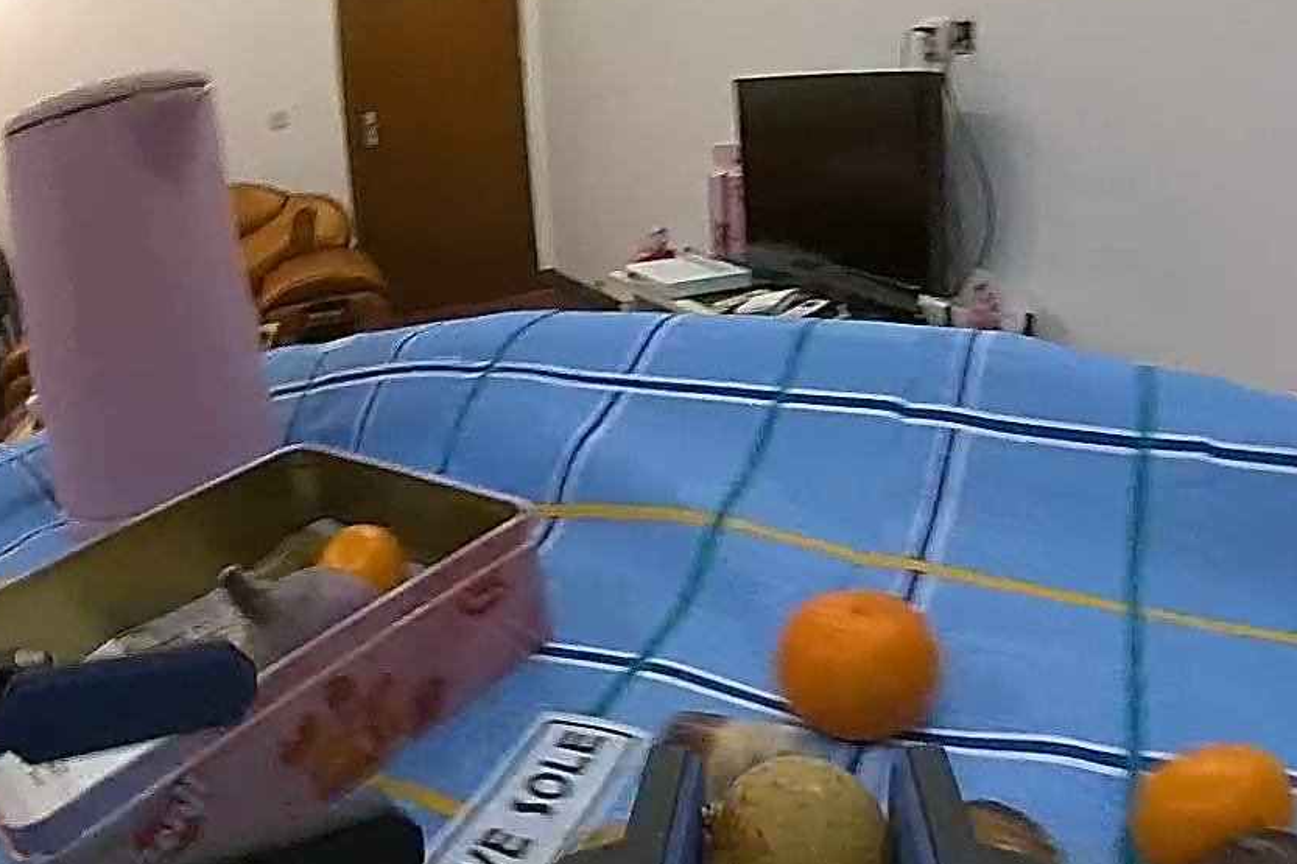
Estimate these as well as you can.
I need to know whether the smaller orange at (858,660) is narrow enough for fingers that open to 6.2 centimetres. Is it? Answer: yes
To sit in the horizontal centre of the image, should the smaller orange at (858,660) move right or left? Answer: left
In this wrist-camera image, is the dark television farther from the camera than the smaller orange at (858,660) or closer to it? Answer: farther
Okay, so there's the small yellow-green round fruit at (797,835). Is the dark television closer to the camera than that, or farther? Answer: farther
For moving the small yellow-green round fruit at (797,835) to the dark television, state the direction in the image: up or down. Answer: up
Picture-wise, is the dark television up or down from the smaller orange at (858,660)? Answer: up
